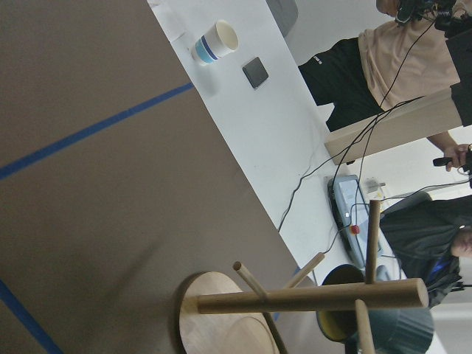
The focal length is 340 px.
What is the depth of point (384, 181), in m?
2.621
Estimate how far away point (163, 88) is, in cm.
53.3
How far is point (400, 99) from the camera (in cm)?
138.6
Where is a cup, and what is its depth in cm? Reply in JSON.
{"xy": [218, 42], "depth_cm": 75.0}
